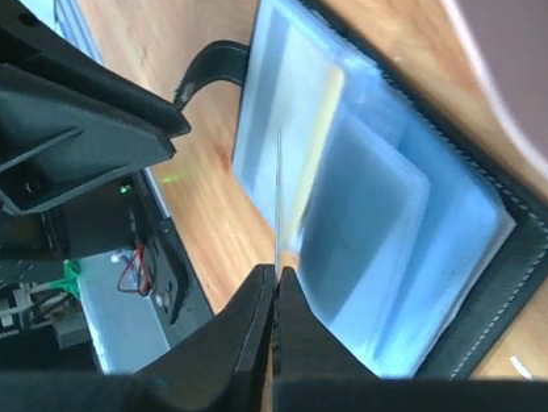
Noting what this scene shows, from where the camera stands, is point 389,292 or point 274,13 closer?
point 389,292

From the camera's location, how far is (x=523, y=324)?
15.2 cm

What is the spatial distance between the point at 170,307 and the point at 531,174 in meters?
0.34

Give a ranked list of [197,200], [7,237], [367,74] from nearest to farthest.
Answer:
1. [367,74]
2. [197,200]
3. [7,237]

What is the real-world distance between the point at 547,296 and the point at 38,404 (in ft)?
0.46

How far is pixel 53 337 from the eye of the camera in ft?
14.66

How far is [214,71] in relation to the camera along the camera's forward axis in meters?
0.26

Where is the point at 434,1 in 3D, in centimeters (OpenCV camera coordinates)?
(4.5, -5.8, 15.7)

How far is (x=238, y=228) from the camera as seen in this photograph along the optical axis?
1.033 feet

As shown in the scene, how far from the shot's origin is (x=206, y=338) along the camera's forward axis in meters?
0.10

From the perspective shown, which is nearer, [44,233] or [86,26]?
[44,233]

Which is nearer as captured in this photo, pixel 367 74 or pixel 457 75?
pixel 457 75

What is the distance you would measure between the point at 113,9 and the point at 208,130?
0.19m

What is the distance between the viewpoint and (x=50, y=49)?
0.23 meters

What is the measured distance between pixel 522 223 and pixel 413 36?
65mm

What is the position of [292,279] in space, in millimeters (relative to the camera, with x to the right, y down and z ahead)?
(4, 17, 132)

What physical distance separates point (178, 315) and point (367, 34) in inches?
12.32

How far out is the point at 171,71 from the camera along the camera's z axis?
1.178ft

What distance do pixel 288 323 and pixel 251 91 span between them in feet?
0.52

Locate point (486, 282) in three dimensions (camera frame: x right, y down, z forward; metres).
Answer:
(0.058, 0.021, 0.153)

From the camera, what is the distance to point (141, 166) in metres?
0.23

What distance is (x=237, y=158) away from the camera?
0.27 m

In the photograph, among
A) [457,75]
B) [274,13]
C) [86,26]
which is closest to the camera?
[457,75]
